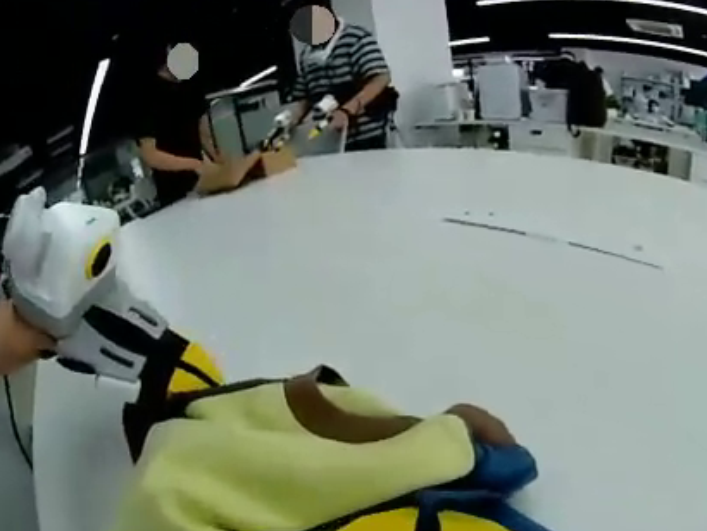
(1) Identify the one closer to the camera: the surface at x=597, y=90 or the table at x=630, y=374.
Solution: the table at x=630, y=374
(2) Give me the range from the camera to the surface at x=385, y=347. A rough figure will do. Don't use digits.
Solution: two hundred sixty-seven millimetres
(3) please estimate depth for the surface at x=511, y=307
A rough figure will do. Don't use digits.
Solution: two hundred seventy-eight millimetres
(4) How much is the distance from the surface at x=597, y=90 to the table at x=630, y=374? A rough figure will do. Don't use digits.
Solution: two thousand two hundred ninety millimetres
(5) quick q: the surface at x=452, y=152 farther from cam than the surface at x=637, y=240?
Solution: yes
